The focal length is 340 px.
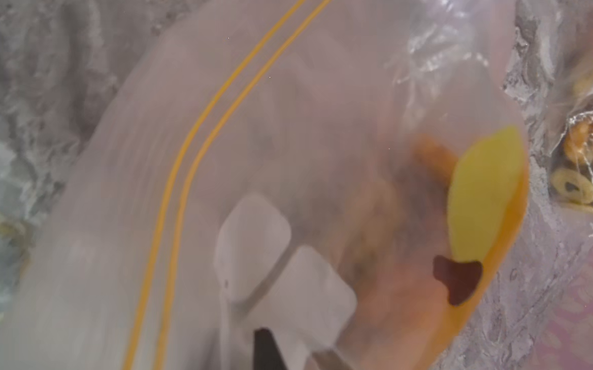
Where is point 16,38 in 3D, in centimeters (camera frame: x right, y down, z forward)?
(-8.0, -3.9, 8.2)

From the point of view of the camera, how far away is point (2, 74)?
0.082m

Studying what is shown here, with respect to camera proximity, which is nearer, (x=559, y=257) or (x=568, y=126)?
(x=568, y=126)

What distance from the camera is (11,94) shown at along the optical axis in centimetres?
8.5

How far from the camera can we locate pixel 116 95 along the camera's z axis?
103 mm

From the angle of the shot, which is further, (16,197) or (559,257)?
(559,257)

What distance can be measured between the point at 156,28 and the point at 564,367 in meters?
0.583

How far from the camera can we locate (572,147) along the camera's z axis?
309 mm

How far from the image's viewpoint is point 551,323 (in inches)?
20.38

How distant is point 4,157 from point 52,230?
0.027 meters

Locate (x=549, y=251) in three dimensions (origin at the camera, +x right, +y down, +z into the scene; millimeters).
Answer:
(238, 57, 391)

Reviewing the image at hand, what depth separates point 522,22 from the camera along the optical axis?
0.778 feet

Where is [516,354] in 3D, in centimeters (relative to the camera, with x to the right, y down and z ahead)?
(22.5, 16.5, 43.0)

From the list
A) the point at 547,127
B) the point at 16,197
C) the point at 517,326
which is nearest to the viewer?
the point at 16,197

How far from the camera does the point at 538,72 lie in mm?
268

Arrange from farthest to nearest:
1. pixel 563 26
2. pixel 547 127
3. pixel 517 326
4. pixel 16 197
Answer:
pixel 517 326 → pixel 547 127 → pixel 563 26 → pixel 16 197

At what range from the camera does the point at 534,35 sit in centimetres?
25.0

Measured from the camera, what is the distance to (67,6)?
0.087 metres

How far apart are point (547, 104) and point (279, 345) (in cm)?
28.5

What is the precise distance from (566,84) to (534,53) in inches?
2.13

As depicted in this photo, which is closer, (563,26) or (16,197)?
(16,197)

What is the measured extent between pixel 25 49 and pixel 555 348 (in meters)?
0.613

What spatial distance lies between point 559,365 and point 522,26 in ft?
1.396
